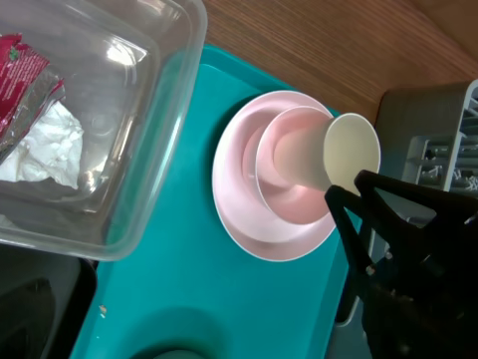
* **the teal tray at (192,295) vertical misalignment, end effector frame:** Down: 7 inches.
* **the teal tray at (192,295) side relative to gripper (left/right):** Left.
* **the teal tray at (192,295) observed depth:** 13 inches.
